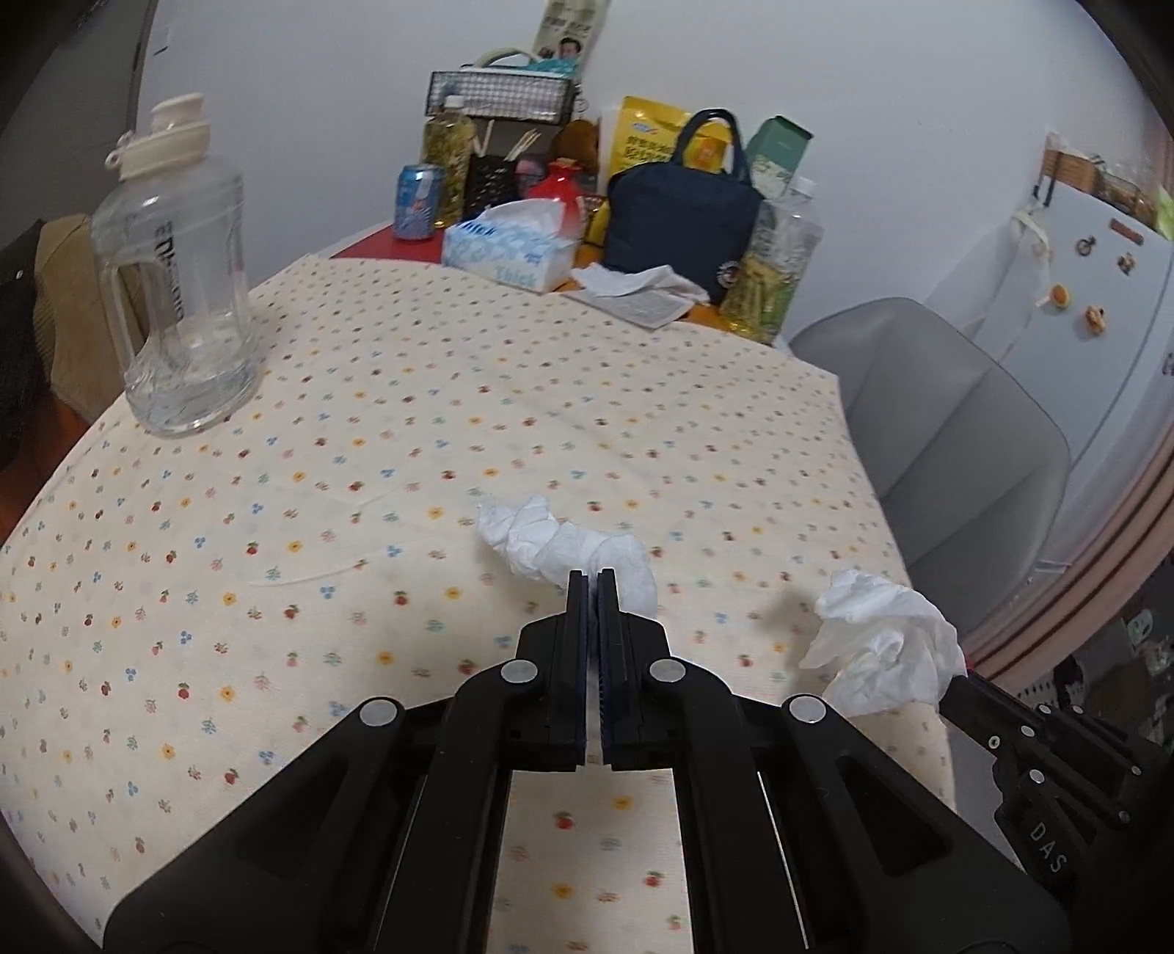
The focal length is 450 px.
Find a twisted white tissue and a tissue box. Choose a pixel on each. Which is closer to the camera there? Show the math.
Twisted white tissue: at (558, 544), depth: about 14.4 cm
Tissue box: at (507, 250), depth: about 45.0 cm
Comparison: 14.4 < 45.0
Closer: twisted white tissue
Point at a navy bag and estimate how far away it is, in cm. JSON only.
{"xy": [679, 221], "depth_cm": 53.6}
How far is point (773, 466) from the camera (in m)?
0.346
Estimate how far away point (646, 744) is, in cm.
6.4
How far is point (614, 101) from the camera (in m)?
0.671
